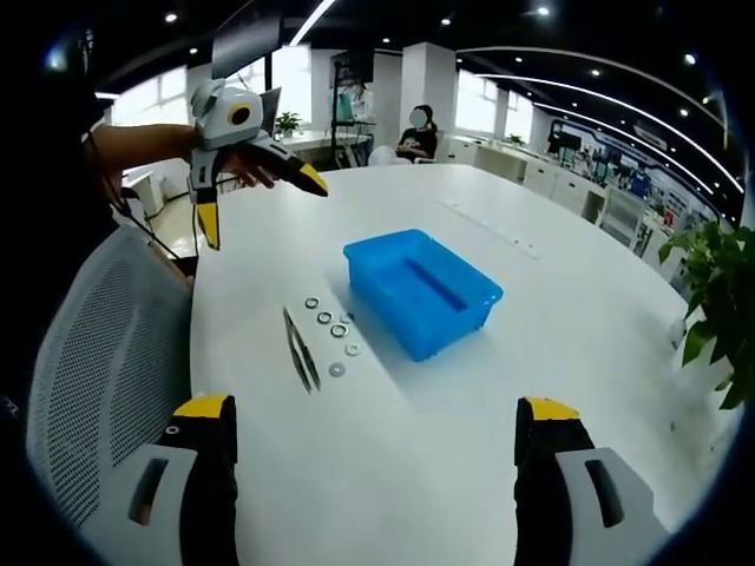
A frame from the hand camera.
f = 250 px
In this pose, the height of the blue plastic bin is 54 millimetres.
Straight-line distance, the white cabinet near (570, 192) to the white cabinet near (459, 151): 1738 millimetres.
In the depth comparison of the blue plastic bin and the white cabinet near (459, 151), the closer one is the blue plastic bin.
